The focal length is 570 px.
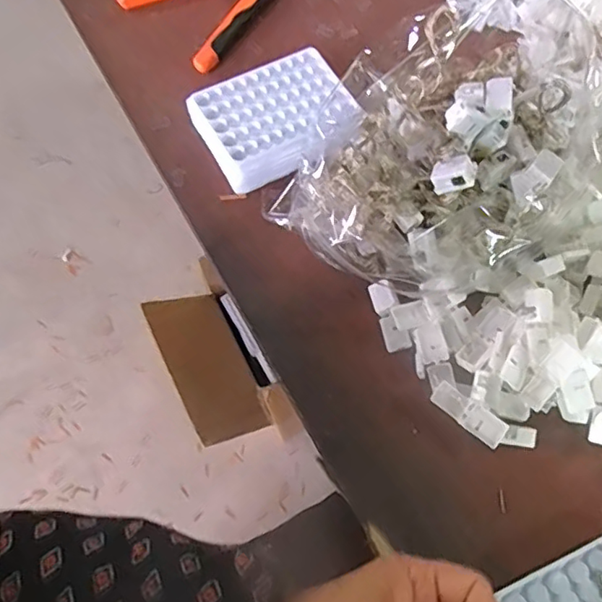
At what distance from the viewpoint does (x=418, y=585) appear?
28.8 centimetres

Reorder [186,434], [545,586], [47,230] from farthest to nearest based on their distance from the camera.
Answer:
[47,230] > [186,434] > [545,586]

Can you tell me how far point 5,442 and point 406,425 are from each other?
1018 mm

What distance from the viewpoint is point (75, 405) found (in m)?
1.155

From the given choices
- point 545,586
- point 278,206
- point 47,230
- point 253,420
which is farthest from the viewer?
point 47,230

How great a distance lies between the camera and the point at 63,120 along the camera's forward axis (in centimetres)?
142.9

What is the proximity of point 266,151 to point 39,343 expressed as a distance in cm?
92.7

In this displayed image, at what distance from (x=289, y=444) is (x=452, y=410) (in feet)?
2.516

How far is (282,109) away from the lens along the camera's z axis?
491 mm

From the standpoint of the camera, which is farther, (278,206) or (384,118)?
(278,206)

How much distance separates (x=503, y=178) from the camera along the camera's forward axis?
0.386 meters

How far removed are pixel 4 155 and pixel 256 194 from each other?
1.191 metres

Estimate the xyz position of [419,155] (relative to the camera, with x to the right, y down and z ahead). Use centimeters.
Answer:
(8.3, -10.2, 38.8)

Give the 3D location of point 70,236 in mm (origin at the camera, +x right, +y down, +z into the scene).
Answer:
(-509, -145, 1320)

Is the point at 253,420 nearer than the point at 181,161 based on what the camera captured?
No

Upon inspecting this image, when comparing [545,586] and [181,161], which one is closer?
[545,586]

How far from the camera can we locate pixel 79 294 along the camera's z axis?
126.7cm

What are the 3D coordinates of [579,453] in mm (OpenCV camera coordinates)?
(199, 109, 393)

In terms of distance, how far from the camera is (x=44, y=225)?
1334 mm

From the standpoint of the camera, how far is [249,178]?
1.589 ft

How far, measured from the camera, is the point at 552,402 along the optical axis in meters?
0.395

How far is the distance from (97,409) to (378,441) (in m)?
0.908

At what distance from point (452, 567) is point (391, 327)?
186 mm
